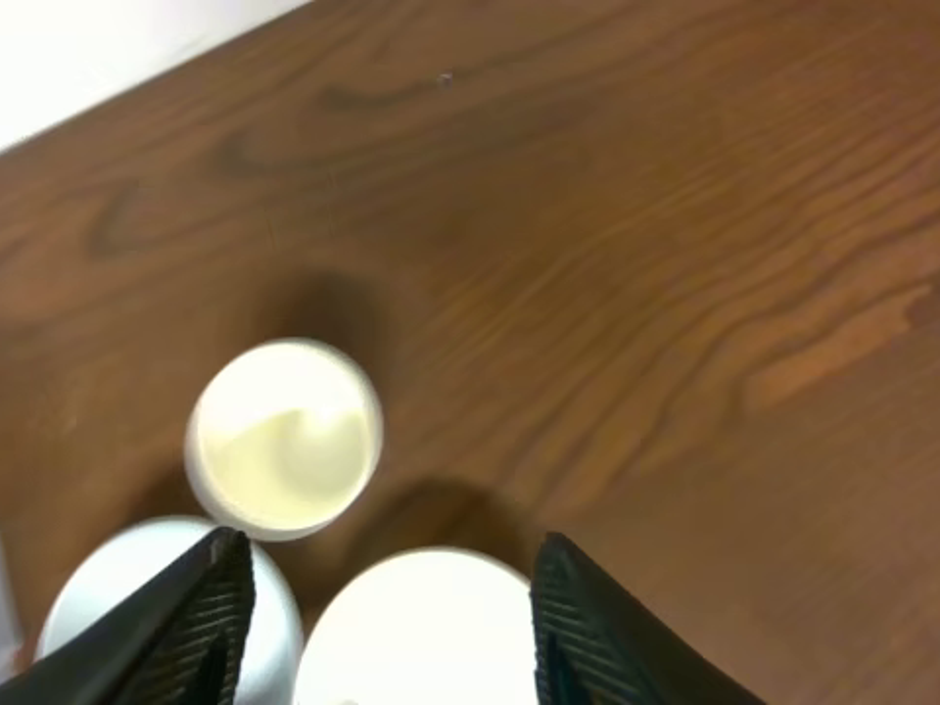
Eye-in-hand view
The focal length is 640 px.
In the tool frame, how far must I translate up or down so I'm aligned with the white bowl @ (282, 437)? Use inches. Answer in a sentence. The up/down move of the end effector in its own frame that lines it up with the white bowl @ (282, 437) is 4.3 inches down.
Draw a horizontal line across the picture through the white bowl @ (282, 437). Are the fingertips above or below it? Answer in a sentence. The fingertips appear below the white bowl @ (282, 437) in the picture.
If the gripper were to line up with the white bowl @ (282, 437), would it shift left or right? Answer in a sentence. Measured against the claw, the white bowl @ (282, 437) lies left.
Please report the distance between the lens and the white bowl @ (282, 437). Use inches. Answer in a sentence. Measured from the camera, the white bowl @ (282, 437) is 13.1 inches away.
